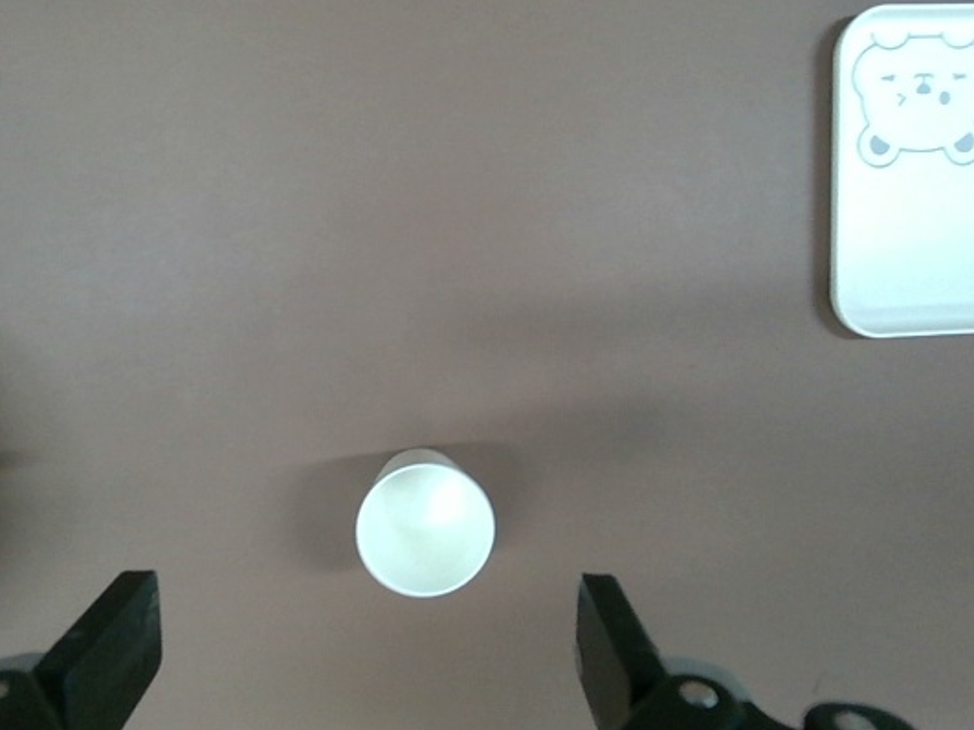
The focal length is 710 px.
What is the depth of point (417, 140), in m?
0.461
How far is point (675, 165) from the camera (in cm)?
47.6
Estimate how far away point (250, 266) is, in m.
0.460
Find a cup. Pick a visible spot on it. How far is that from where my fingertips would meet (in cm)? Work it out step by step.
Where the fingertips would meet: at (368, 612), depth ≈ 16.4 cm
Cup: at (433, 501), depth ≈ 42.1 cm
Forward = object depth - fingertip depth = 42.1 - 16.4 = 25.7 cm
Right of the fingertips ≈ 2.3 cm
Down from the fingertips ≈ 3.1 cm
Distance = sqrt(forward^2 + right^2 + down^2) = sqrt(25.7^2 + 2.3^2 + 3.1^2) = 26.0 cm
